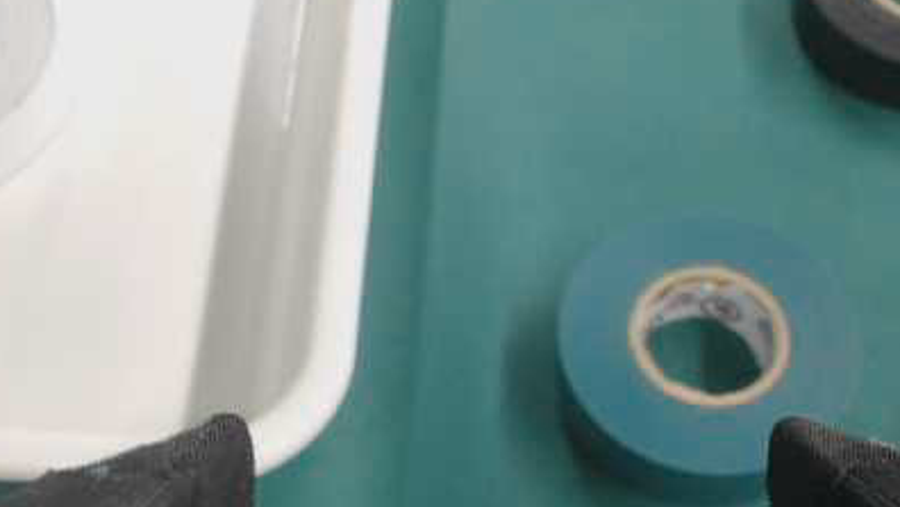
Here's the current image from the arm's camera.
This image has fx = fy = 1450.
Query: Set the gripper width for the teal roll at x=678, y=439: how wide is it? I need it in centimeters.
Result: Something like 6.9 cm.
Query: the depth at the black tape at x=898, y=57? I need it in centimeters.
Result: The depth is 37.3 cm.
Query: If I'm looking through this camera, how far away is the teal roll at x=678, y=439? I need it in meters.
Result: 0.320 m or so.
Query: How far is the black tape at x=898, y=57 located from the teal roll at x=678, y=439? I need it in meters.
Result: Estimated: 0.128 m.
